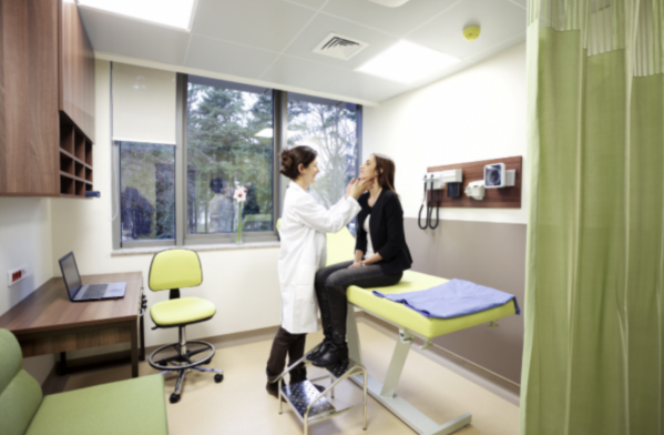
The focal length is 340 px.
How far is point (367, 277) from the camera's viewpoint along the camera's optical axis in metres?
2.08

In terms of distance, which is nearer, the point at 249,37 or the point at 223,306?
the point at 249,37

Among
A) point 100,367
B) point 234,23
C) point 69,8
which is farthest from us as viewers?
point 100,367

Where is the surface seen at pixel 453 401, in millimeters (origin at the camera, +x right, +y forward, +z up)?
(844, 2344, -1270)

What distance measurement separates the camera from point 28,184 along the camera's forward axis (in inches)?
56.7

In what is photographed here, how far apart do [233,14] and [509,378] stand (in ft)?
10.0

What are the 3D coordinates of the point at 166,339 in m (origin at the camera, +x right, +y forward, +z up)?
(-1.45, 2.96, -1.06)

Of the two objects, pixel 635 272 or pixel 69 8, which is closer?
pixel 635 272

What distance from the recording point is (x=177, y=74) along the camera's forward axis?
3134 millimetres

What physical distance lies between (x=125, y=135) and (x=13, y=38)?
1516mm

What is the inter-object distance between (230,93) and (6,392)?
113 inches

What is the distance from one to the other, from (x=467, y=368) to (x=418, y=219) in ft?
4.39

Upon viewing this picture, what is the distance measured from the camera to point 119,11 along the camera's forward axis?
2.04 metres

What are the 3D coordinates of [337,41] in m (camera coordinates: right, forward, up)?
(0.04, 2.38, 1.24)

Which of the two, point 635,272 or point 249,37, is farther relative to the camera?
point 249,37

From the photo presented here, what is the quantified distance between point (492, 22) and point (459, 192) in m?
1.24

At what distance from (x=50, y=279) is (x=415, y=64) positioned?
3.26 meters

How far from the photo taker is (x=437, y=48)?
2440mm

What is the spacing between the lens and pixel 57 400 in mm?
1436

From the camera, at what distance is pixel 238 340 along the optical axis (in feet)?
10.5

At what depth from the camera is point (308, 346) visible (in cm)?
314

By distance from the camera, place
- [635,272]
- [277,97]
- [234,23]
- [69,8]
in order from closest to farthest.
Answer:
[635,272]
[69,8]
[234,23]
[277,97]

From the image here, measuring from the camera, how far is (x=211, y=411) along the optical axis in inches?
85.7
